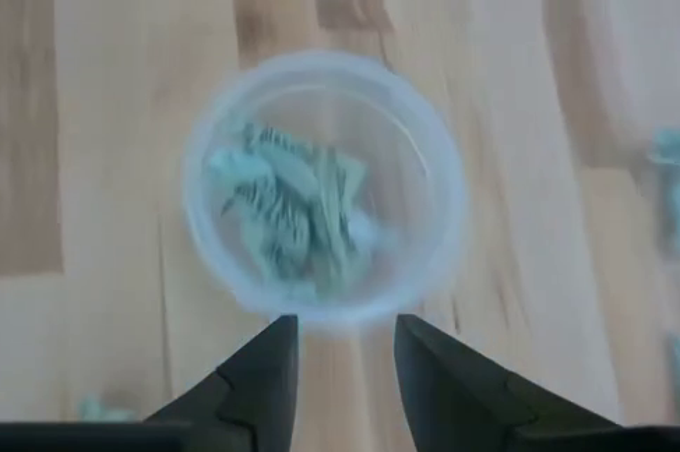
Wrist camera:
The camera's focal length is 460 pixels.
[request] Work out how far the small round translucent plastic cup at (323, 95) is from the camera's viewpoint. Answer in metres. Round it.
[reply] 0.19
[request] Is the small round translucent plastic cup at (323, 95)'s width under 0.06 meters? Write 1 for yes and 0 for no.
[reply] 0
